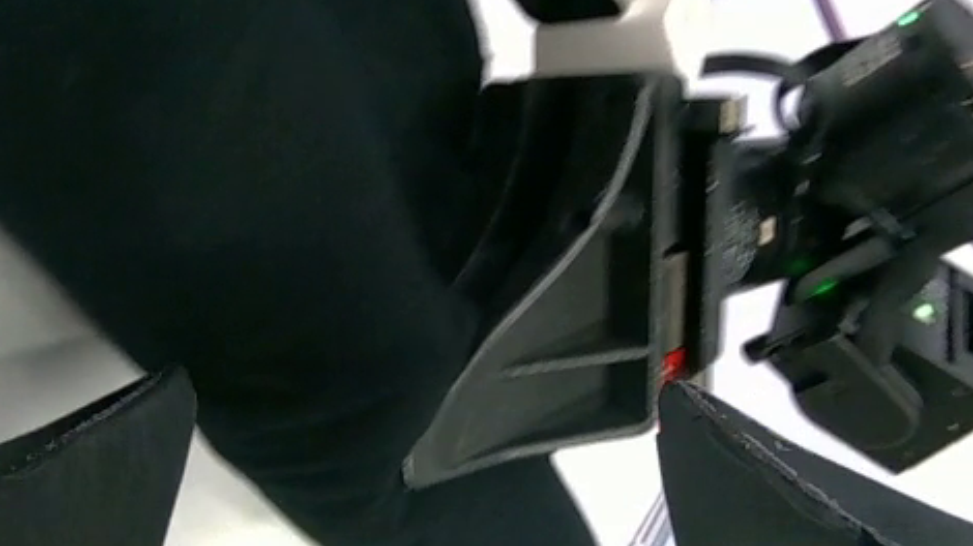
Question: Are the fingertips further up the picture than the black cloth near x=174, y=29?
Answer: No.

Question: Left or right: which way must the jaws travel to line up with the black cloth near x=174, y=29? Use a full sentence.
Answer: In the photo, the black cloth near x=174, y=29 is found to the left of the gripper.

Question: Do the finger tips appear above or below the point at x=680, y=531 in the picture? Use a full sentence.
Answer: The finger tips appear above the point at x=680, y=531 in the picture.

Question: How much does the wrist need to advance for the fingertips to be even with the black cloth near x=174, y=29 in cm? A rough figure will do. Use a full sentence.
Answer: The approach depth from the fingertips to the black cloth near x=174, y=29 is about 4cm.

